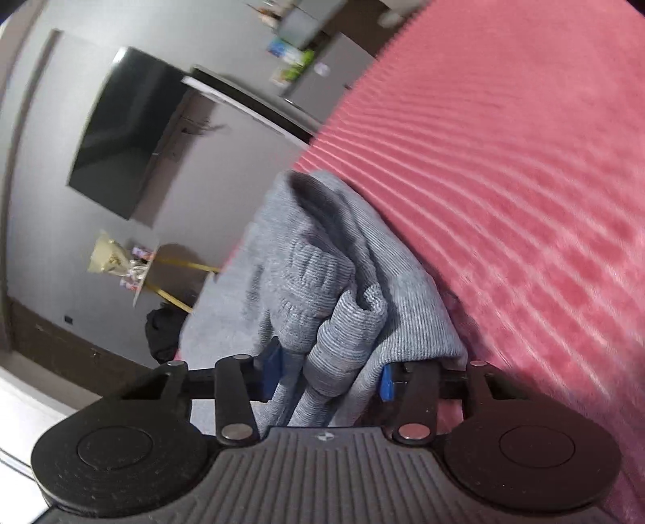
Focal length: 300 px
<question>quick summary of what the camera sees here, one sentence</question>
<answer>A gripper is at a crumpled grey knit garment on a pink ribbed bedspread, with a wall-mounted TV and a small table holding a bouquet in the tilted background.</answer>
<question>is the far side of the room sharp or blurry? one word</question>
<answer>Blurry</answer>
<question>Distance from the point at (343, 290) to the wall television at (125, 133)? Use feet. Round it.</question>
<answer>6 feet</answer>
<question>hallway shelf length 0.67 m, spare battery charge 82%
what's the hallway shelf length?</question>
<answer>0.67 m</answer>
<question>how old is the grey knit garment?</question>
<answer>Can't tell its age from a photo.</answer>
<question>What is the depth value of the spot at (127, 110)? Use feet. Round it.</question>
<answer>4 feet</answer>
